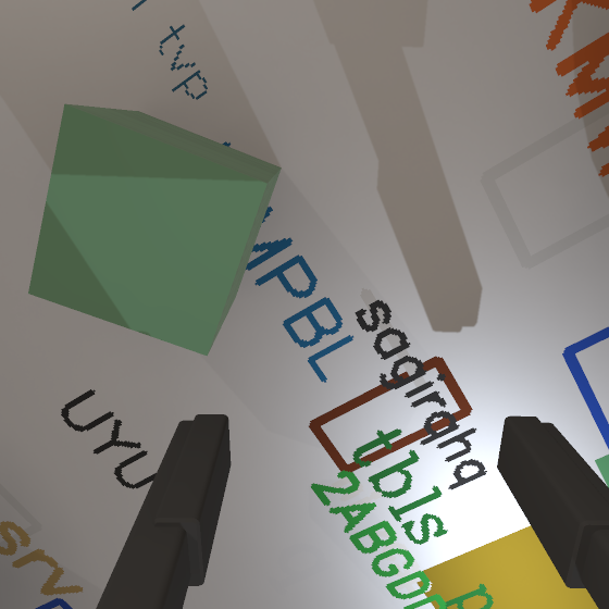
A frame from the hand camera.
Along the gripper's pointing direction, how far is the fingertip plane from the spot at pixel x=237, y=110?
1.0 in
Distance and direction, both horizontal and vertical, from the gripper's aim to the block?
1.7 in to the left, then 2.2 in up
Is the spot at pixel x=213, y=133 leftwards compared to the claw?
Yes
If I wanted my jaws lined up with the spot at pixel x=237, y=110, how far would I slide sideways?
1.2 in to the left
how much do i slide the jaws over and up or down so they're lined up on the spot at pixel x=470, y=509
1.5 in to the right, then 1.7 in down
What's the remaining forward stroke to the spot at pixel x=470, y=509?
1.0 in
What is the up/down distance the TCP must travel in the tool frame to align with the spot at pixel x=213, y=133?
2.8 in up
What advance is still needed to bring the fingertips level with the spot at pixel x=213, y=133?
1.0 in
